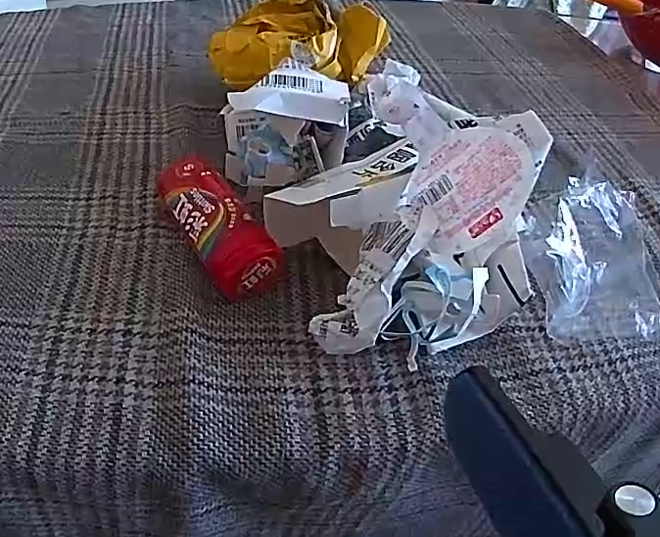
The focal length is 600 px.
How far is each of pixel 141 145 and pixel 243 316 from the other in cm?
16.5

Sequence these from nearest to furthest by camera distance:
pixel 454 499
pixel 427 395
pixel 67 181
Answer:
pixel 427 395, pixel 454 499, pixel 67 181

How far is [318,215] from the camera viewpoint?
296 mm

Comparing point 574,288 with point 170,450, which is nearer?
point 170,450

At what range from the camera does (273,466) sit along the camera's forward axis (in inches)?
9.37

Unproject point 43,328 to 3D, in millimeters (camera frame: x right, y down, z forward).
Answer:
(-135, 31, 265)

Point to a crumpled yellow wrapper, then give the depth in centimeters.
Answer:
(291, 40), 37.8 centimeters

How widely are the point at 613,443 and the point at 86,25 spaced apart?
0.578 m

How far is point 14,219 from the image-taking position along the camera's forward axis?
319 mm

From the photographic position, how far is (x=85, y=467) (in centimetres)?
22.2

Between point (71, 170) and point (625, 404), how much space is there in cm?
35.3

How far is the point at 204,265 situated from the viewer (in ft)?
0.973

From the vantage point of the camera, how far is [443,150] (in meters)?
0.295

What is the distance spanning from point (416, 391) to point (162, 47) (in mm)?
396

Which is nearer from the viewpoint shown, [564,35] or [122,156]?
[122,156]

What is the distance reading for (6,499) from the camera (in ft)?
0.747

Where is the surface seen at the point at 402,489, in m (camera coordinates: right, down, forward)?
(0.037, 0.102, 0.268)

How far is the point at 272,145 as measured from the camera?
32.5cm

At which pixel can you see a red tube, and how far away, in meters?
(217, 226), 0.294 meters
